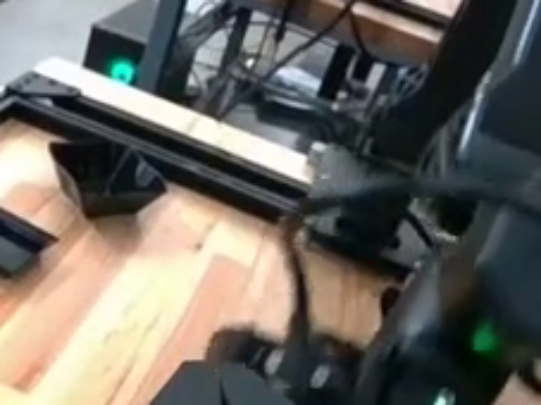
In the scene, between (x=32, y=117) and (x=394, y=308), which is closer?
(x=394, y=308)

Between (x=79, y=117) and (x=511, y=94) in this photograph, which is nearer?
(x=511, y=94)

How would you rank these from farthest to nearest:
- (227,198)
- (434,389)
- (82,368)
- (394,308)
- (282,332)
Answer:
(227,198) > (282,332) > (82,368) > (394,308) > (434,389)

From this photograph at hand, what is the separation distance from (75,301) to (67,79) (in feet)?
1.25

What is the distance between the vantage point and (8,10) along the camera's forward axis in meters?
3.63

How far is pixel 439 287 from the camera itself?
30.8 cm

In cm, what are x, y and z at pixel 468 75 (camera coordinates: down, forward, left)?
(-9.6, 63.1, -14.8)

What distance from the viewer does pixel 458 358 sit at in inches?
12.36

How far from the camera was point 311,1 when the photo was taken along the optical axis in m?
1.74

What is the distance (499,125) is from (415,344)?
11.3 centimetres

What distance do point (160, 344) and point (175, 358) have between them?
0.01 m

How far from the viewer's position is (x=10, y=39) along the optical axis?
3348 mm

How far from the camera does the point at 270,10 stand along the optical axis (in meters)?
1.76

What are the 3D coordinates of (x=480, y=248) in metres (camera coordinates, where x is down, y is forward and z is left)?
(0.016, 0.274, -0.070)

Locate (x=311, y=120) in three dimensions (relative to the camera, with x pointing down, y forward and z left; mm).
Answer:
(-315, 3117, -145)

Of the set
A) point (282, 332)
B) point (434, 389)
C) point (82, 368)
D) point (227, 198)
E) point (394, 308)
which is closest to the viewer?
point (434, 389)

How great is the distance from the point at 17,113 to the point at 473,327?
23.10 inches

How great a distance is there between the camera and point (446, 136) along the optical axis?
38.1 cm

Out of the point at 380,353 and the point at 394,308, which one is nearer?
the point at 380,353

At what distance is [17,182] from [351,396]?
43.5cm

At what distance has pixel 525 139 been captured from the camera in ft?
1.22

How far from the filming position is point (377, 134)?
0.71 metres

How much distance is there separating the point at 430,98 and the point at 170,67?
4.816 feet
